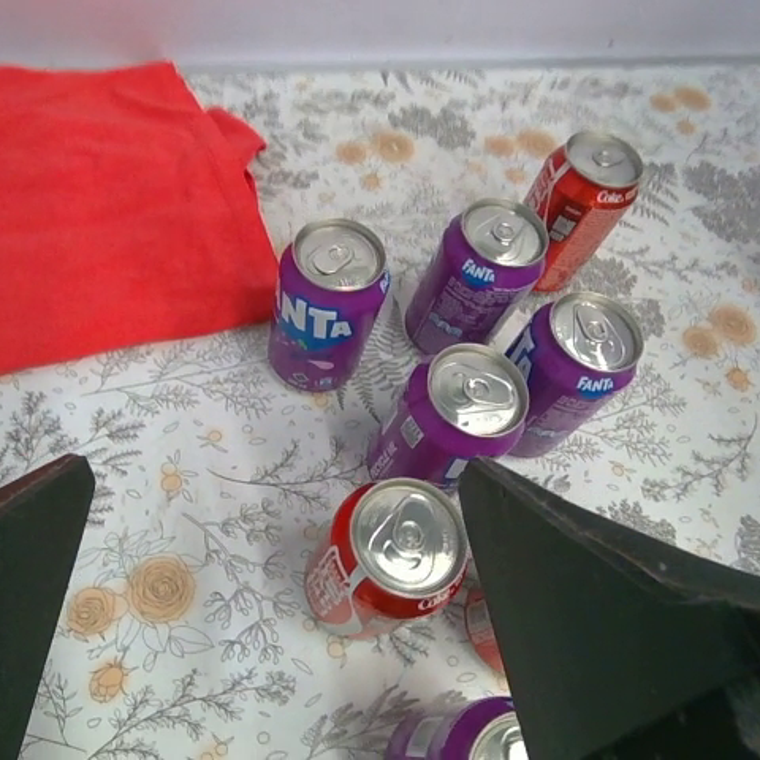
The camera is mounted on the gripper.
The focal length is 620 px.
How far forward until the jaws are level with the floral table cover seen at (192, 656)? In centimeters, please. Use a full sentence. Counting only the direction the gripper points, the floral table cover seen at (192, 656) is ahead of the jaw tips by 2.5 cm.
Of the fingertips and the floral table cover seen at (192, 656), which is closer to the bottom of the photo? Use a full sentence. The floral table cover seen at (192, 656) is nearer the bottom of the photo than the fingertips.
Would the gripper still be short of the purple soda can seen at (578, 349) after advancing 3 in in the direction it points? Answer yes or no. yes
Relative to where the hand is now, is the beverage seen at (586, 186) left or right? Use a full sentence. To grasp the beverage seen at (586, 186), the jaws have to slide right.
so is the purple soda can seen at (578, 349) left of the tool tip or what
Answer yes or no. no
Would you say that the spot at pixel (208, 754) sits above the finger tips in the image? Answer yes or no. No.
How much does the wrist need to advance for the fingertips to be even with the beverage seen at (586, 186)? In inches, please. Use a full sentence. Ignoring sideways offset, the beverage seen at (586, 186) is ahead of the fingertips along the approach axis by 11.1 in.
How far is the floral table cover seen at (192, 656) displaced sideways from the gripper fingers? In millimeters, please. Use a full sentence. The left/right displacement of the floral table cover seen at (192, 656) relative to the tool tip is 51 mm to the left.
